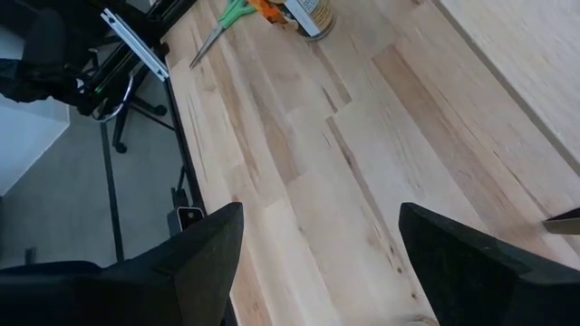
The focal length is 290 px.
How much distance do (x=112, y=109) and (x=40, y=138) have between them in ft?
3.73

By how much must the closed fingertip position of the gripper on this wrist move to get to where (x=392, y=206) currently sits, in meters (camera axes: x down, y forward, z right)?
(0.027, 0.207, 0.095)

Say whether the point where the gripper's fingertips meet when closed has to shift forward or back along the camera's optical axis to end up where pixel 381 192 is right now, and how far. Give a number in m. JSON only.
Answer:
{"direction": "forward", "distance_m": 0.216}

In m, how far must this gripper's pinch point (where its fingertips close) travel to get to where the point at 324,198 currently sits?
0.25

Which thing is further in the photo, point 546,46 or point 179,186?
point 179,186

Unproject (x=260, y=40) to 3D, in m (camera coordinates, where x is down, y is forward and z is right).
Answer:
(-0.199, 0.466, -0.056)

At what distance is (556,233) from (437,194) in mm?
97

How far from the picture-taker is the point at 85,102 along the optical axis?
0.68 meters

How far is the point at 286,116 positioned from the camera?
411mm

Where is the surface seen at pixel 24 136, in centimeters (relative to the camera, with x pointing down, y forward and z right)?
(-22.9, 233.4, -218.1)

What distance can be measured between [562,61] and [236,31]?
1.440 feet

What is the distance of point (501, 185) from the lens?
0.27m

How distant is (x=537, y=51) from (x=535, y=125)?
0.241 ft

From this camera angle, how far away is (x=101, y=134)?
2116 mm

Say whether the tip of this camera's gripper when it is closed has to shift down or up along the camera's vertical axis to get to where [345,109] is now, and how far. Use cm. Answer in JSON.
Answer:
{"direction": "up", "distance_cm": 8.8}

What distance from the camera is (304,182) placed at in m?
0.38

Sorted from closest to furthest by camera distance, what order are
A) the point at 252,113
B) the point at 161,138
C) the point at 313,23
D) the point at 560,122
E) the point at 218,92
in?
the point at 560,122 → the point at 313,23 → the point at 252,113 → the point at 218,92 → the point at 161,138

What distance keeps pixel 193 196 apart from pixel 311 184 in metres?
0.21

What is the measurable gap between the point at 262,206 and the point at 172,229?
0.13m

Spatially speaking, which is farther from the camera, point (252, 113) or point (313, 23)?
point (252, 113)

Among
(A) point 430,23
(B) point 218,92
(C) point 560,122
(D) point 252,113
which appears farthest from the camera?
(B) point 218,92

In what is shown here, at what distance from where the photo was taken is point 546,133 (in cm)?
26.2

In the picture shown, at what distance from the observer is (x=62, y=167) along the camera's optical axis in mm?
2328

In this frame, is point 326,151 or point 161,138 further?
point 161,138

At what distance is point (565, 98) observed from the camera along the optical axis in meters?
0.26

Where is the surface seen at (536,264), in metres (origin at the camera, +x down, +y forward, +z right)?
(0.021, 0.061, 0.051)

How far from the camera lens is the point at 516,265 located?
6.1cm
